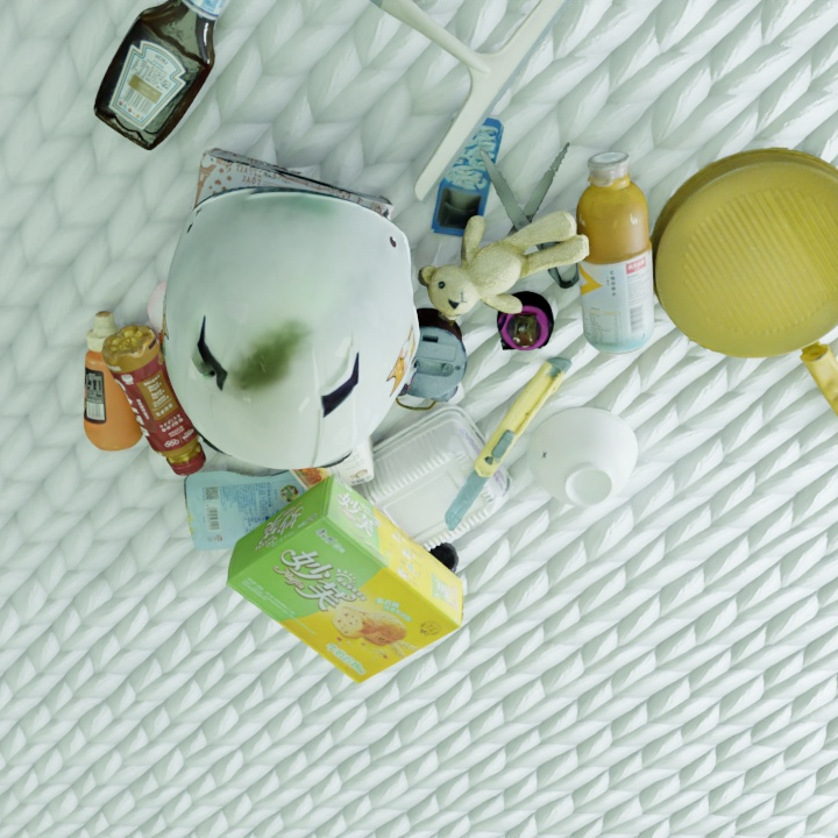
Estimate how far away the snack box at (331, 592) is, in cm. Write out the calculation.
Edges: (270, 518), (427, 646)
True size ~ 21.8 cm
Size in the image = sqrt((427 - 270)**2 + (646 - 518)**2) = 203 px
Focal length ~ 1070 px
Distance from the camera = focal length * true size / size in the image = 1070 * 21.8 / 203 = 114.9 cm
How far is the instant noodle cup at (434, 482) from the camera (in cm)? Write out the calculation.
Edges: (374, 506), (481, 433)
True size ~ 14.0 cm
Size in the image = sqrt((481 - 374)**2 + (506 - 433)**2) = 130 px
Distance from the camera = focal length * true size / size in the image = 1070 * 14.0 / 130 = 115.2 cm
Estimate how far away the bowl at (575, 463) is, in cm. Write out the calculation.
Edges: (526, 456), (638, 456)
True size ~ 11.9 cm
Size in the image = 638 - 526 = 112 px
Distance from the camera = focal length * true size / size in the image = 1070 * 11.9 / 112 = 113.7 cm
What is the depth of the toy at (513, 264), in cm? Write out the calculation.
Edges: (440, 314), (565, 211)
True size ~ 15.1 cm
Size in the image = sqrt((565 - 440)**2 + (314 - 211)**2) = 162 px
Distance from the camera = focal length * true size / size in the image = 1070 * 15.1 / 162 = 99.7 cm
